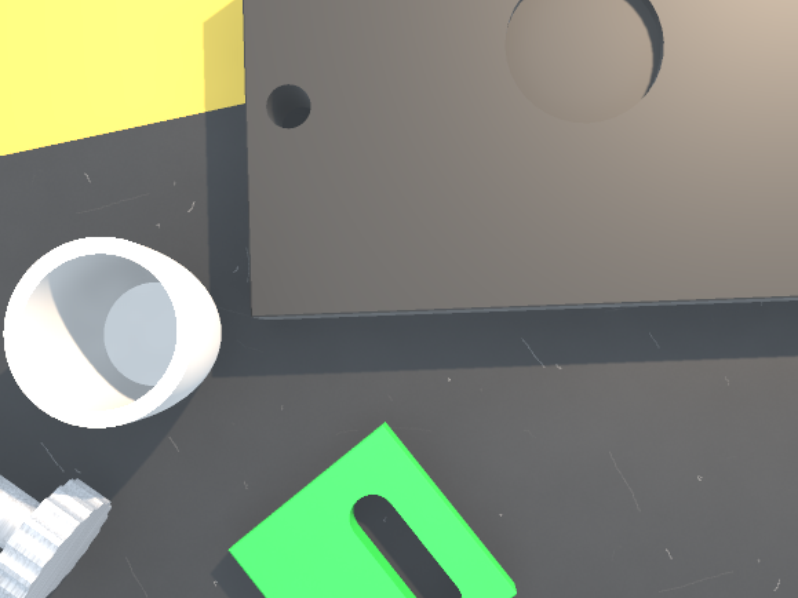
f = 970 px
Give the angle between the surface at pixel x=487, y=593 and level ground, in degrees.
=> 0 degrees.
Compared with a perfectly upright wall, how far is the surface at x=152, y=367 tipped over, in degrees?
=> 90 degrees.
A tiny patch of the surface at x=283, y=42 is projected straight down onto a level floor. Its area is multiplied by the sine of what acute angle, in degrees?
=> 90 degrees.
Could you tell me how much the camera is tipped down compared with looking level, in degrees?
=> 86 degrees.
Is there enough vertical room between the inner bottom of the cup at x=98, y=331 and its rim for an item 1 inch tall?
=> Yes.
